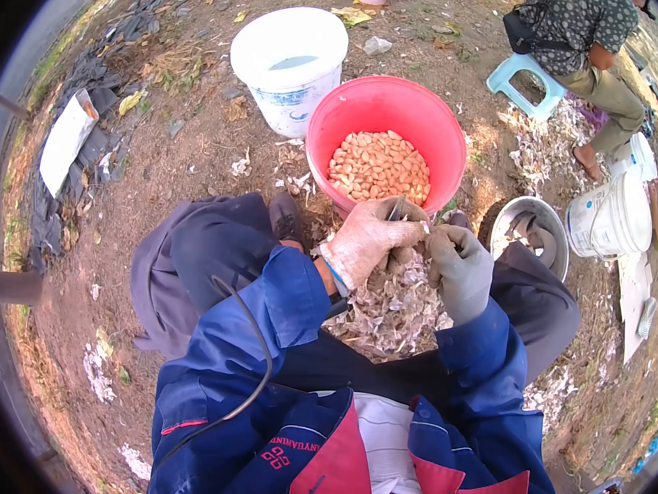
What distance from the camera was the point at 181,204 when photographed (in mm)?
757

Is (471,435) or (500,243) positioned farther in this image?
(500,243)

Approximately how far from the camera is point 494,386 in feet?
0.847

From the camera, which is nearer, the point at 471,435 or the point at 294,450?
the point at 294,450

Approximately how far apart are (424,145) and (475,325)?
46.6 cm

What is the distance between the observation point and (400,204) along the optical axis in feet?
0.996

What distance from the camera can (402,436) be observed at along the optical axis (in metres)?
0.243

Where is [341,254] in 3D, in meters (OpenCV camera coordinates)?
(0.014, 0.009, 0.288)

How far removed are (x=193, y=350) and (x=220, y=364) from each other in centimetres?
5.6

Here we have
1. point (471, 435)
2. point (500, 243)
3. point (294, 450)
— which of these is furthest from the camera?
point (500, 243)

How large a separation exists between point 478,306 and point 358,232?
6.88 inches

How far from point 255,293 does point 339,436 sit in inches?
7.85

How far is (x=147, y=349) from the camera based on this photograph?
28.59 inches

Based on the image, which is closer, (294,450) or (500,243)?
(294,450)

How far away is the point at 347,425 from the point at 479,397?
0.201 m

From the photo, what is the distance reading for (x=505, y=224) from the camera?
70.9 cm

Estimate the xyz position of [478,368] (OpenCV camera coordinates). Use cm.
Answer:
(19.6, 16.6, 26.9)

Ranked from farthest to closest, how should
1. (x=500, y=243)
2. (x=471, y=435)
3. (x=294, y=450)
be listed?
(x=500, y=243)
(x=471, y=435)
(x=294, y=450)

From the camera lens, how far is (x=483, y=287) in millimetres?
270

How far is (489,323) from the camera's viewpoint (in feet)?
0.870

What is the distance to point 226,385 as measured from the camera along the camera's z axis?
0.242 metres

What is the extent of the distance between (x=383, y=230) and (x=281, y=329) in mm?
175

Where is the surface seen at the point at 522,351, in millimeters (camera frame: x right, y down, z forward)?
(280, 160, 269)
